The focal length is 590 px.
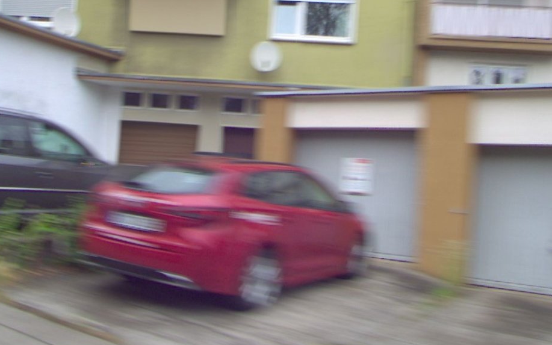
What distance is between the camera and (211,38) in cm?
1685

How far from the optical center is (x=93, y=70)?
53.7ft

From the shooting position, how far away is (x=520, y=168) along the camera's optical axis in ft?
30.3

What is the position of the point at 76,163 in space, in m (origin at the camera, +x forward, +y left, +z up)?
(8.35, 2.86, 0.12)

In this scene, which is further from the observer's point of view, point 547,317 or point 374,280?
point 374,280

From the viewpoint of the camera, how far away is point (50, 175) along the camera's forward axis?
793cm

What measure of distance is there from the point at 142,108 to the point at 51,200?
9074mm

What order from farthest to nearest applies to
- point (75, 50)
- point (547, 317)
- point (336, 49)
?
point (336, 49) → point (75, 50) → point (547, 317)

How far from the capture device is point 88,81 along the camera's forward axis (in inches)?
641

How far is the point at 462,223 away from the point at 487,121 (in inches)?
60.7

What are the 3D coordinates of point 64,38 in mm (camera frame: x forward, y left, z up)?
(14987, 5434, 3320)

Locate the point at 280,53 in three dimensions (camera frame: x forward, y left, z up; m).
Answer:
(16.59, -0.10, 3.19)

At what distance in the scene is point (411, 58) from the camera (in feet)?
55.0

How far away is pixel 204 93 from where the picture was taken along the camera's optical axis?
16804mm

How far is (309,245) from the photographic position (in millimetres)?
6641

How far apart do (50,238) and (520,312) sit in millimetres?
5488

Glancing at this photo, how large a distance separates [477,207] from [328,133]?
2838 mm

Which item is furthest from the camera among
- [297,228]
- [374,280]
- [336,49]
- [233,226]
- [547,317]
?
[336,49]

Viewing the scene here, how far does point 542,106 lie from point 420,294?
11.5 ft

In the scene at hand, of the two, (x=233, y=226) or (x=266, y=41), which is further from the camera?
(x=266, y=41)

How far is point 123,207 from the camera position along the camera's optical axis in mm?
5426

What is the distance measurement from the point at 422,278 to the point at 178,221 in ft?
15.6
